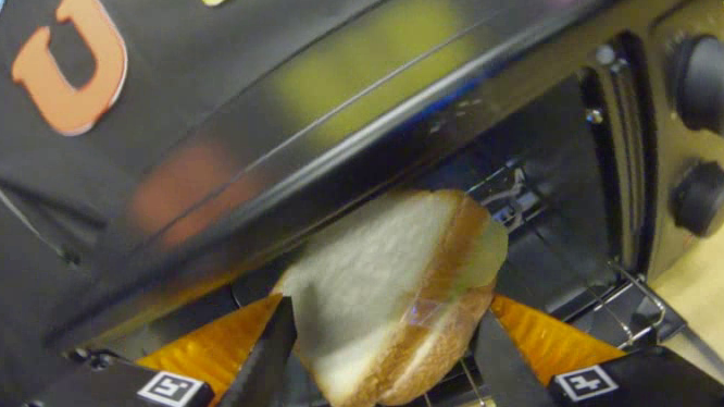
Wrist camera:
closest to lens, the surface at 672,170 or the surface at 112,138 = the surface at 672,170
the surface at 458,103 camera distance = 6.9 cm
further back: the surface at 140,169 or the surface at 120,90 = the surface at 140,169
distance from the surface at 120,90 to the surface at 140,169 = 17.2 cm
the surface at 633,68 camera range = 7.0 cm
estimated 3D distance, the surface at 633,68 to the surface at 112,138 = 71.8 cm
